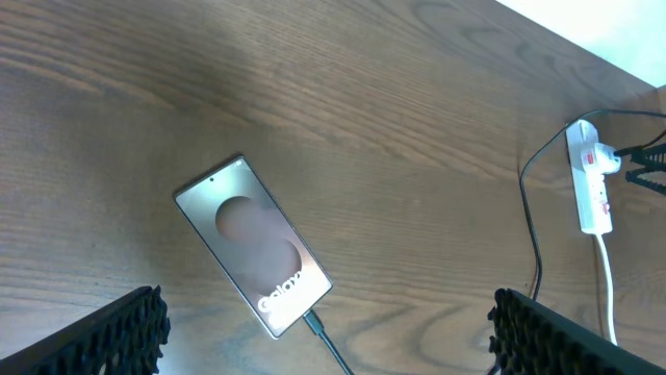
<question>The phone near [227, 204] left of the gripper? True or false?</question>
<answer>true</answer>
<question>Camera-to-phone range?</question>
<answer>32.3 cm</answer>
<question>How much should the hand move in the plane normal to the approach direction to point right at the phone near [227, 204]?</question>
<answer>left: 10.3 cm, then down: 8.4 cm</answer>
